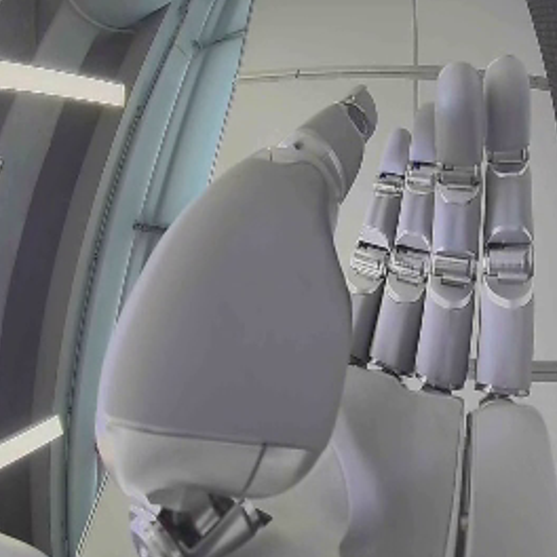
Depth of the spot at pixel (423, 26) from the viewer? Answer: approx. 959 mm
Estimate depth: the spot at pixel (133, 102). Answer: approx. 1753 mm
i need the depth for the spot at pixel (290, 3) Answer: approx. 1302 mm
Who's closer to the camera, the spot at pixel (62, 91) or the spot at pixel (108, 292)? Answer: the spot at pixel (62, 91)
